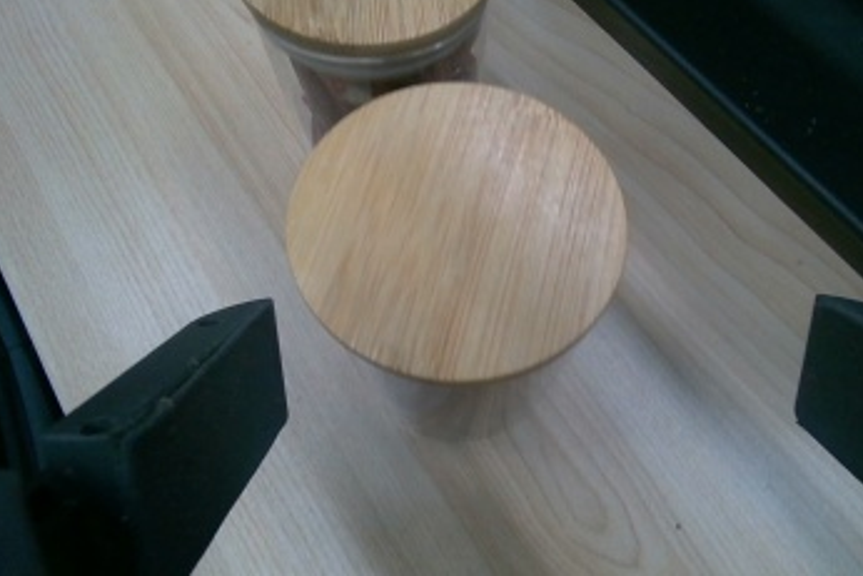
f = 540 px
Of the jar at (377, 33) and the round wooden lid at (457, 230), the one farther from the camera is the jar.
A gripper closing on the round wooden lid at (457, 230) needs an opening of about 7 centimetres.
